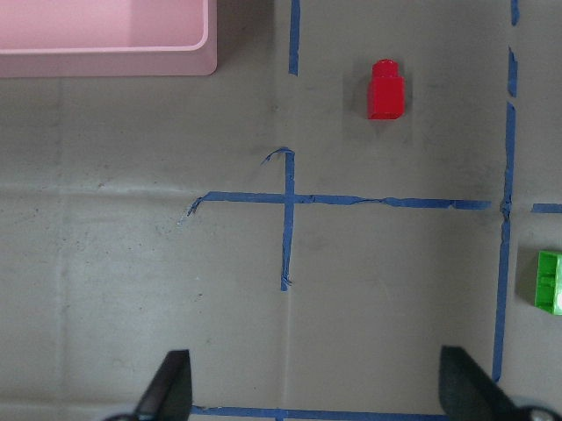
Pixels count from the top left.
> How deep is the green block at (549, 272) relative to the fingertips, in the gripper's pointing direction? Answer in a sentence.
The gripper's remaining advance to be level with the green block at (549, 272) is 27.9 cm.
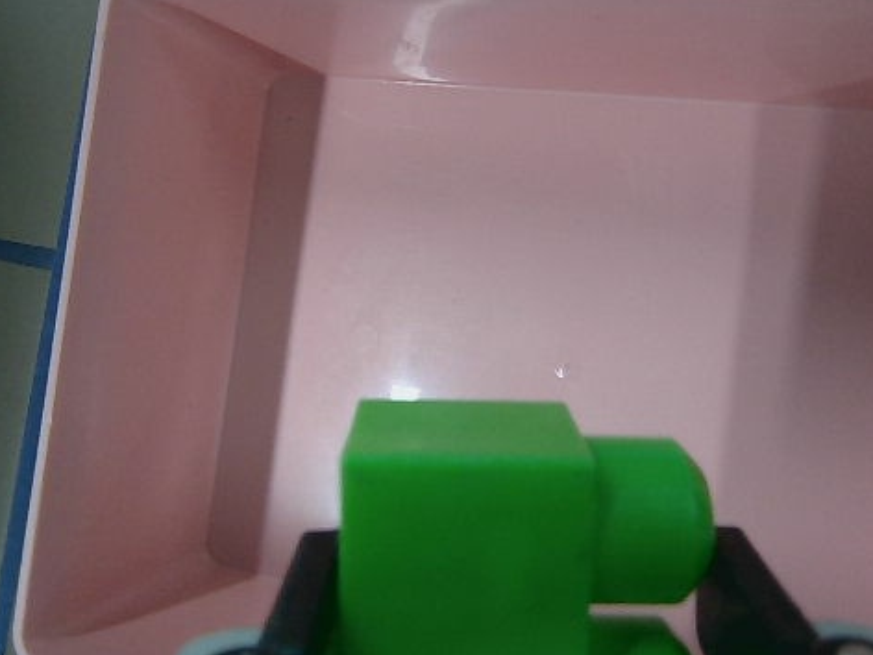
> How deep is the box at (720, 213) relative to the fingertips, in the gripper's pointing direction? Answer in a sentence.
The gripper's remaining advance to be level with the box at (720, 213) is 17.9 cm.
